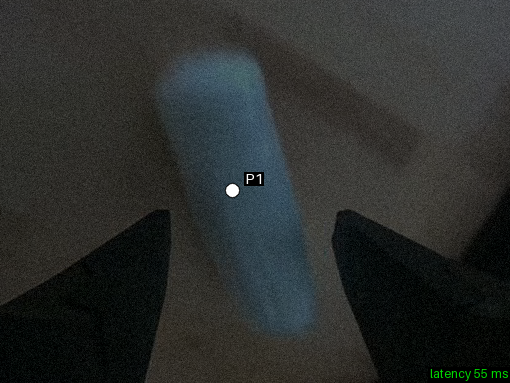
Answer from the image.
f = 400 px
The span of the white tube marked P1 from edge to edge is 0.031 meters.
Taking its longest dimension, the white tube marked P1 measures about 0.087 meters.
